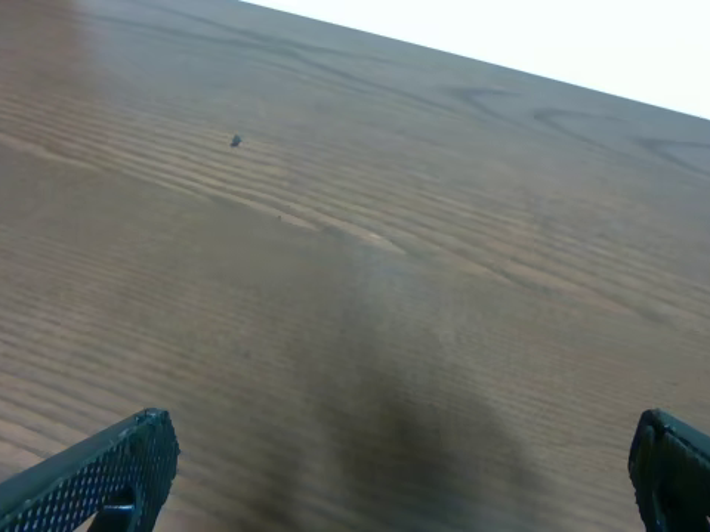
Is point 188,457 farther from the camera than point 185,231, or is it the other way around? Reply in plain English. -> Point 185,231 is deeper.
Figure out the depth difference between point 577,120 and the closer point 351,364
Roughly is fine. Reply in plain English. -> by 22 cm
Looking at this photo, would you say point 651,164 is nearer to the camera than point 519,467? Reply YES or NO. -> NO
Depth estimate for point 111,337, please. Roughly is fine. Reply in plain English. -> 26 cm or so.
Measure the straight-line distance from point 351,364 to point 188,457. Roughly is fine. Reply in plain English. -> Estimated: 9 cm.
